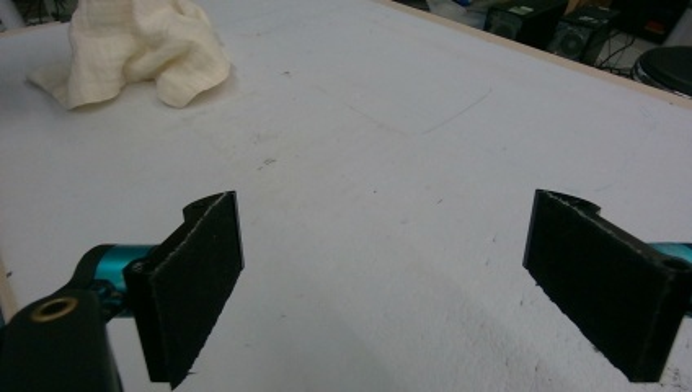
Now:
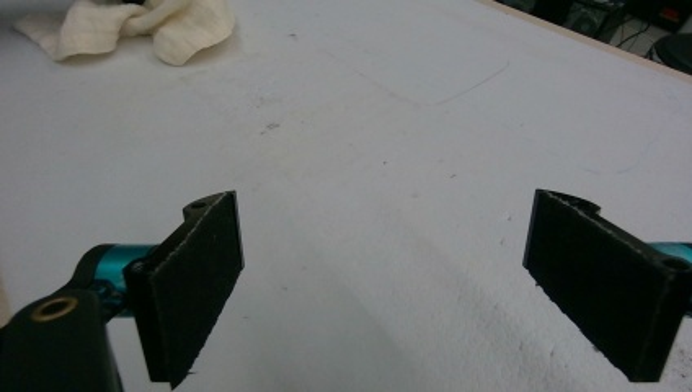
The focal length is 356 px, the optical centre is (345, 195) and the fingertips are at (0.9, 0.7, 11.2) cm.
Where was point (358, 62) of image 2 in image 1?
[348, 96]
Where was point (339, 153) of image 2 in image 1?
[331, 184]
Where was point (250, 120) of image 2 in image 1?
[248, 156]
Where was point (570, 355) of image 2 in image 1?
[553, 368]
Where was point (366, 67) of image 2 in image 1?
[356, 100]
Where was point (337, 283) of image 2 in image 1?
[331, 308]
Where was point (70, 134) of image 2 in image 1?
[81, 178]
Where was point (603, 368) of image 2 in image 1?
[585, 379]
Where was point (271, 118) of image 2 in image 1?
[268, 154]
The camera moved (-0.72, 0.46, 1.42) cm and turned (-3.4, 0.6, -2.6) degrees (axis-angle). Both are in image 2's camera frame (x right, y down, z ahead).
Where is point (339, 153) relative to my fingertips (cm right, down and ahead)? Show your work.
Same point in image 1: (331, 184)
Lens distortion: small, but there's too little parallax to triangulate reliably
Depth ≈ 23.4 cm
Right of the camera = (x − centre x) × depth ÷ focal length = (339 − 345) × 23.4 ÷ 356 = -0.4 cm
Down from the camera = (y − centre y) × depth ÷ focal length = (153 − 195) × 23.4 ÷ 356 = -2.8 cm
From the fingertips = (right, down, depth) − fingertips = (-0.4, -2.8, 23.4) − (0.9, 0.7, 11.2) = (-1.3, -3.5, 12.2) cm
Between the fingers? no
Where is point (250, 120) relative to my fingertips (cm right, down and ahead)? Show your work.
Same point in image 1: (248, 156)
Lens distortion: small
Corrected for the turn = (248, 156) rotated by (3.4, -0.6, 2.6) degrees = (245, 130)
Parallax in y = 130 − 120 = 10 px
Pixels from centre = 130 − 195 = -65 px
Depth = (focal length × move down − pixels from centre × move ahead) ÷ parallax = (356 × 0.46 − (-65) × 1.42) ÷ 10 = (163.76 − (-92.3)) ÷ 10 = 256.06 ÷ 10 = 25.6 cm
Right of the camera = (x − centre x) × depth ÷ focal length = (250 − 345) × 25.6 ÷ 356 = -6.8 cm
Down from the camera = (y − centre y) × depth ÷ focal length = (120 − 195) × 25.6 ÷ 356 = -5.4 cm
From the fingertips = (right, down, depth) − fingertips = (-6.8, -5.4, 25.6) − (0.9, 0.7, 11.2) = (-7.7, -6.1, 14.4) cm
Between the fingers? no
